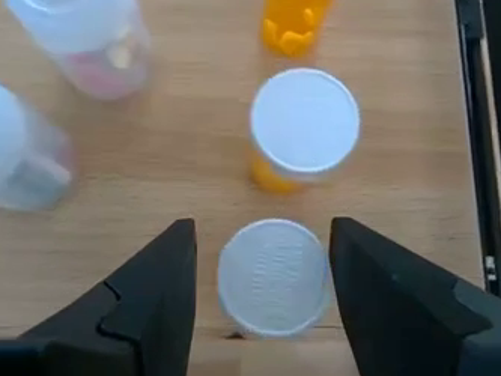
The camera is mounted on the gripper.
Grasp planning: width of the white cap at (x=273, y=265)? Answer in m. approximately 0.023 meters
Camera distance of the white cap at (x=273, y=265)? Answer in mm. approximately 105 millimeters
